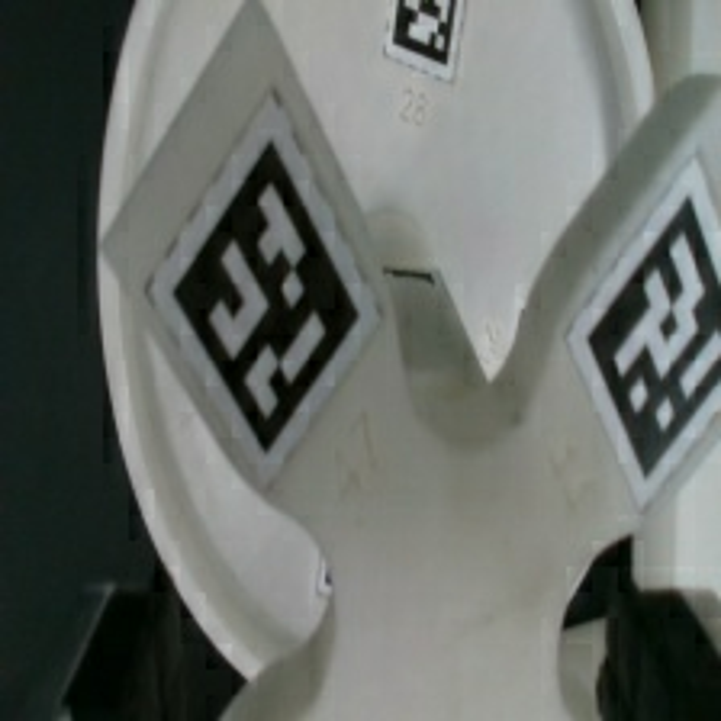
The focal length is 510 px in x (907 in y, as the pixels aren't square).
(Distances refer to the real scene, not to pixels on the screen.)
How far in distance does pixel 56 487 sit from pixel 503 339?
7.25 inches

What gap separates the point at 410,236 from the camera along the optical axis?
19.2cm

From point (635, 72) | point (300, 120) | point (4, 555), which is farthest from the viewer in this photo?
point (4, 555)

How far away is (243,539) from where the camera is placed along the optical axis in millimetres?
215

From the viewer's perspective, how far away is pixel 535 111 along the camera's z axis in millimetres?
188

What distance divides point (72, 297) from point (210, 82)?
0.503 ft

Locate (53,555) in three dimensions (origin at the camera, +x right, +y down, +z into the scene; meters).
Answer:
(-0.130, 0.047, 0.212)

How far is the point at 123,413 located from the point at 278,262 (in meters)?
0.140

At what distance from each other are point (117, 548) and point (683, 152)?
215 mm

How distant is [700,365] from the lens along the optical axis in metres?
0.082

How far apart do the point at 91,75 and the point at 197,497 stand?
3.83 inches

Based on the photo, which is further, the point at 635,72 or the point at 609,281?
the point at 635,72

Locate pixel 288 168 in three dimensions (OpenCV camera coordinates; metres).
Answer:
(-0.011, -0.015, 0.073)

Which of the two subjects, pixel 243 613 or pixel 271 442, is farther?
pixel 243 613

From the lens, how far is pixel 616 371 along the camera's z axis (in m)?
0.081

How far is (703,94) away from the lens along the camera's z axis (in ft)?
0.250

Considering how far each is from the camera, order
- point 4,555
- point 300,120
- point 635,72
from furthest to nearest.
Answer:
point 4,555 → point 635,72 → point 300,120

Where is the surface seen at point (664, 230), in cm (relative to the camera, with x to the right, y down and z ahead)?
(4.5, -1.1, 7.8)

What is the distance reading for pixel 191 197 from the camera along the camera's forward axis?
0.073 meters

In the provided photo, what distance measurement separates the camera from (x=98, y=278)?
182 millimetres

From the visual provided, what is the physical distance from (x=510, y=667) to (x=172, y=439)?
0.150 meters

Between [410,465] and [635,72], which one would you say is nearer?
[410,465]

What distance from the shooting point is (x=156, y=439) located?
197mm
